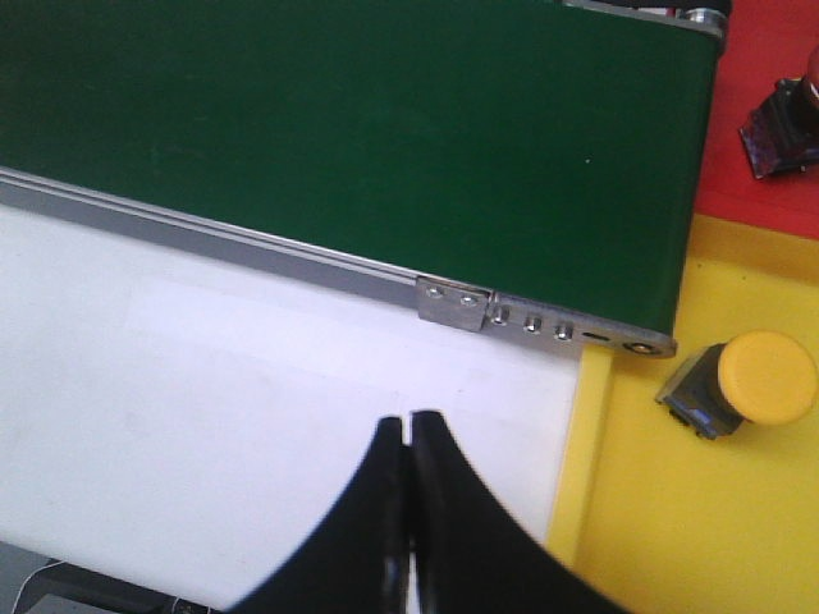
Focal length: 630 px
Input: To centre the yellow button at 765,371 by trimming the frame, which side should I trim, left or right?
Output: left
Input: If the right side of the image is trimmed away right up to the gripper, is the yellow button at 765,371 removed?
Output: yes
